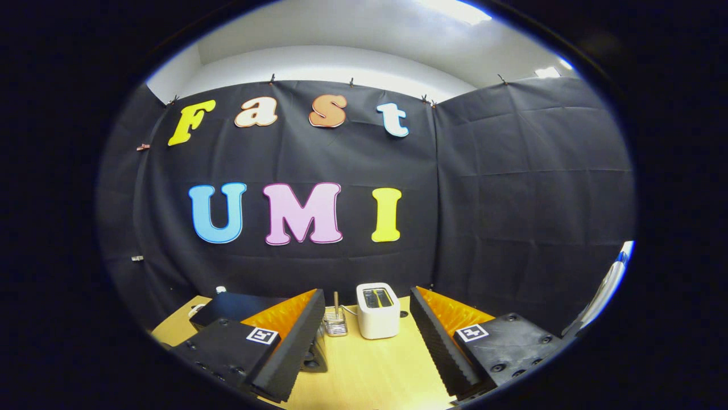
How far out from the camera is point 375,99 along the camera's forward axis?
102.1 centimetres

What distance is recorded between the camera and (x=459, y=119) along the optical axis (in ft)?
3.261

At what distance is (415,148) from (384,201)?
1.511ft

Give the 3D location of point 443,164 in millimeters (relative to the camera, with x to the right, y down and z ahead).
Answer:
(501, -369, 1139)

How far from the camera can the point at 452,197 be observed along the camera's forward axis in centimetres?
109.1

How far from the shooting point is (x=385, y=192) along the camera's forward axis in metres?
1.033

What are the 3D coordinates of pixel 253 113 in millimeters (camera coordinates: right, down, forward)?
(-654, -644, 762)

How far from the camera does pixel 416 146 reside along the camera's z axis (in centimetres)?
111.6

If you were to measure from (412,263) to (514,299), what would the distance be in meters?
0.682

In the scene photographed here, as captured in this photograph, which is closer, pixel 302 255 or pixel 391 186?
pixel 302 255

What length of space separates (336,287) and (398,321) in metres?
0.532

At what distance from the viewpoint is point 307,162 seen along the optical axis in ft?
2.882

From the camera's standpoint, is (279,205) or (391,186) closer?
(279,205)

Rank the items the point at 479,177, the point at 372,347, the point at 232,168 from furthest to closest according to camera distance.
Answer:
1. the point at 479,177
2. the point at 232,168
3. the point at 372,347

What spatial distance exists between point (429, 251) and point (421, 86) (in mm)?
1483

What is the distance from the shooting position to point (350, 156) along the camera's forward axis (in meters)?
0.963

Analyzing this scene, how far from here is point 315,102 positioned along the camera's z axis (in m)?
0.881

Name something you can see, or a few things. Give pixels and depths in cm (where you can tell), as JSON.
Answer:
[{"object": "cloth wall", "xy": [512, 216], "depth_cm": 72.7}, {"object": "wooden table", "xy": [369, 370]}, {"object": "white toaster", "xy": [377, 310], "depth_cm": 46.2}, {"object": "dark toaster oven", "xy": [233, 307]}, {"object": "small clear rack", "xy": [336, 324]}]
